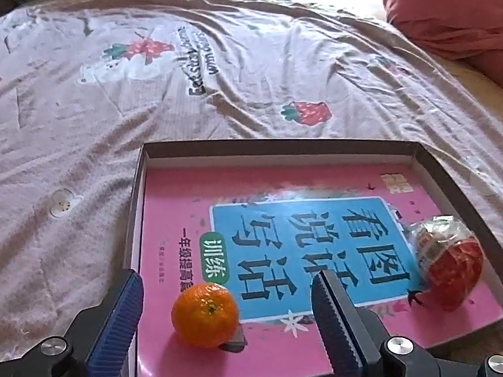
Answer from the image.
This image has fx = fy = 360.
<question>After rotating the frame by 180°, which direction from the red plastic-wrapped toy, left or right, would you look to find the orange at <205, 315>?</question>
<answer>right</answer>
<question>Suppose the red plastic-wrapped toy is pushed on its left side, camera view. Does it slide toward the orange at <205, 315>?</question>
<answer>no</answer>
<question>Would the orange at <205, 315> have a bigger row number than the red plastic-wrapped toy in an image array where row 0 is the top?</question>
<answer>yes</answer>
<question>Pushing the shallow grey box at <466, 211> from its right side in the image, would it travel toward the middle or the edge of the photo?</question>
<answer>the middle</answer>
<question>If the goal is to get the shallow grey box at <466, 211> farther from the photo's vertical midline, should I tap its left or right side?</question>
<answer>left</answer>
